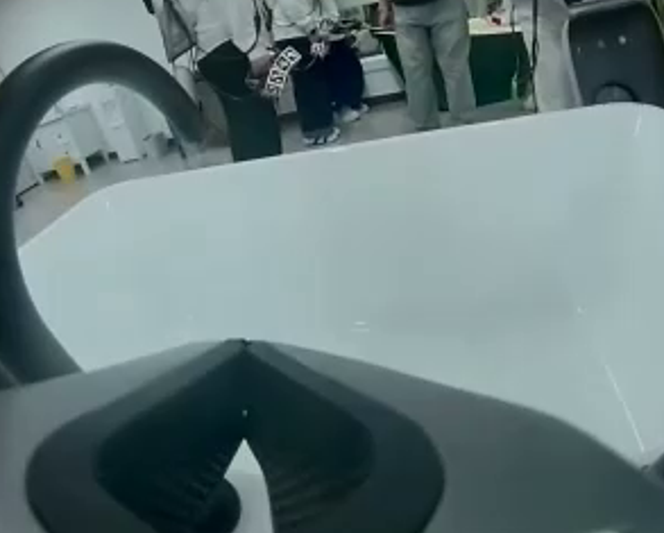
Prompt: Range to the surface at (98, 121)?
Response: 302.9 centimetres

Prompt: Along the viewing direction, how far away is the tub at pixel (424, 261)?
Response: 79.0 centimetres

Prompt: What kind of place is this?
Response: An indoor room, like a lab or workshop

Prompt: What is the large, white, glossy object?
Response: A tub or basin

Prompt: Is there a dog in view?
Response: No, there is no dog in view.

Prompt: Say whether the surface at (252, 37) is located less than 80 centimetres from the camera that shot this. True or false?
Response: false

